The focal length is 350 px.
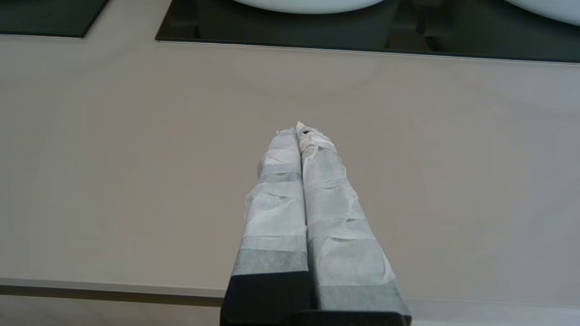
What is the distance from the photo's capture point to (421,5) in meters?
0.42

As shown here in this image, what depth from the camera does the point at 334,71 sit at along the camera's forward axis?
0.34m

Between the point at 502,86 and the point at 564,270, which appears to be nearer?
the point at 564,270

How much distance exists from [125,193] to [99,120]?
8.4 cm

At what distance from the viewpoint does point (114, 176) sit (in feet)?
0.84

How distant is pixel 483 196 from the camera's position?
0.27 meters

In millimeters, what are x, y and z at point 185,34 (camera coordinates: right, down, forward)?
(-114, -140, 366)

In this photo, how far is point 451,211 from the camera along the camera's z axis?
256 mm

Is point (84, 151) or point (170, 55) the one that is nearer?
point (84, 151)

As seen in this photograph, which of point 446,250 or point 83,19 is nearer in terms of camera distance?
point 446,250

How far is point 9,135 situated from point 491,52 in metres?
0.47

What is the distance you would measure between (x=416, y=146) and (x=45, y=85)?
0.34 metres

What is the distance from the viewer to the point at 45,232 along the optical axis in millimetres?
227

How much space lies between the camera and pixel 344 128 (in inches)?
11.78

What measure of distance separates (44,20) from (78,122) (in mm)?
184

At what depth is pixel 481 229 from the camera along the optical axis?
0.815 feet

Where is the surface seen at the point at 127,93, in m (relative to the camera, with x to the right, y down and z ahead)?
(-0.151, -0.064, 0.310)

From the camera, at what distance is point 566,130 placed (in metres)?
0.31

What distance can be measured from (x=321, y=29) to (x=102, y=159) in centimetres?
26.4

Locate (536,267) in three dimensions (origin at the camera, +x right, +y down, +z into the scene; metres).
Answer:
(0.161, 0.069, 0.234)

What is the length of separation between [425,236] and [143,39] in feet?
1.07
